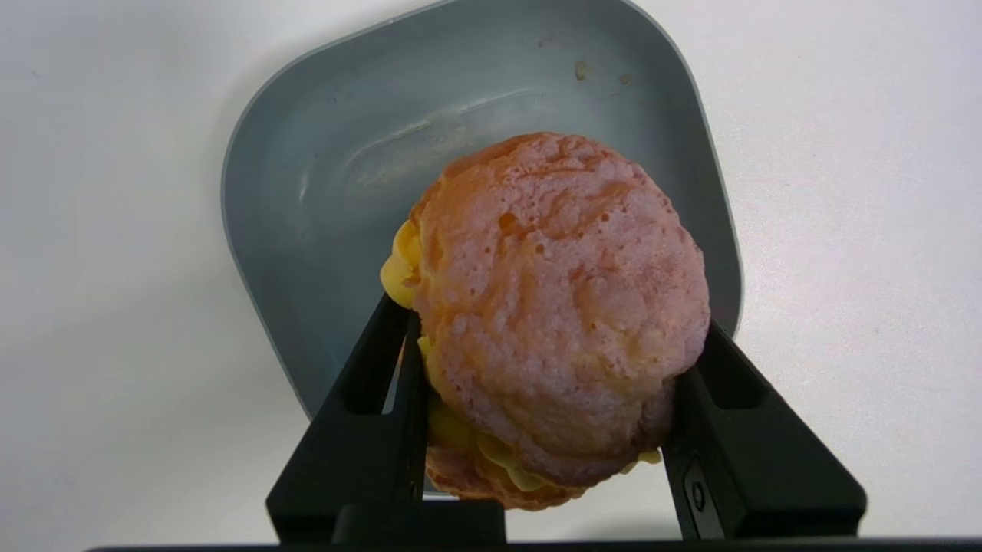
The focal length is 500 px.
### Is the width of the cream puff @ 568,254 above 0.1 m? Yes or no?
No

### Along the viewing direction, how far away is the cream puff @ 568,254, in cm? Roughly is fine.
About 9 cm.

